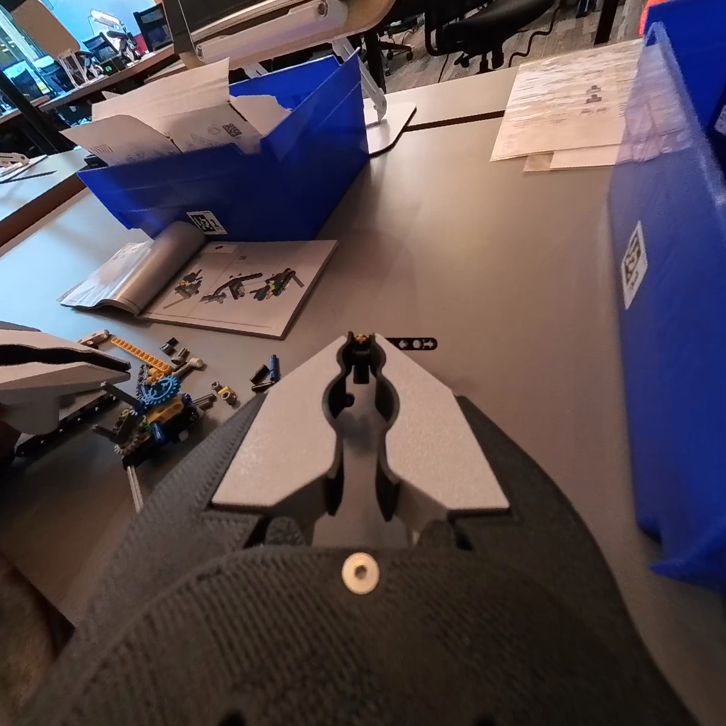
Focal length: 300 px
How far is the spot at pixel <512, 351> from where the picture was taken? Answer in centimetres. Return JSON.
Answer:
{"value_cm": 19.1}
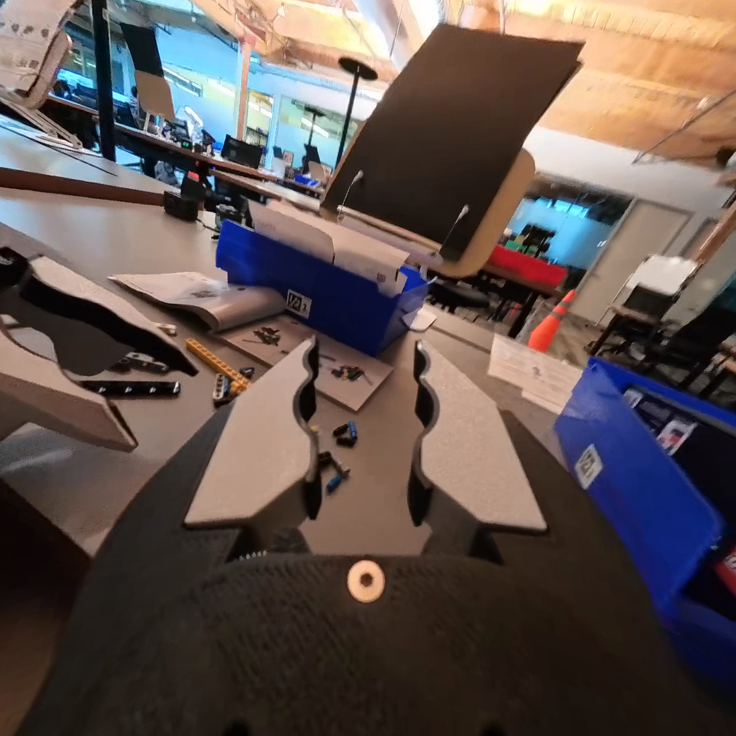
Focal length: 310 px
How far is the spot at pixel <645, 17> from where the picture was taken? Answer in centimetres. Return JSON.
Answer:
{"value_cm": 318.7}
